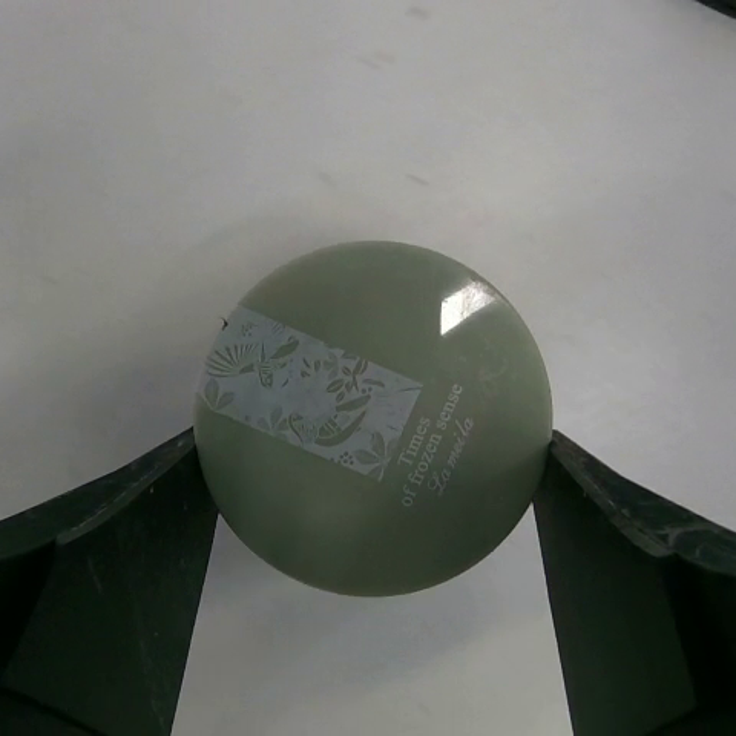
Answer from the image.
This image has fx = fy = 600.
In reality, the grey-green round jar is 7.3 centimetres wide.
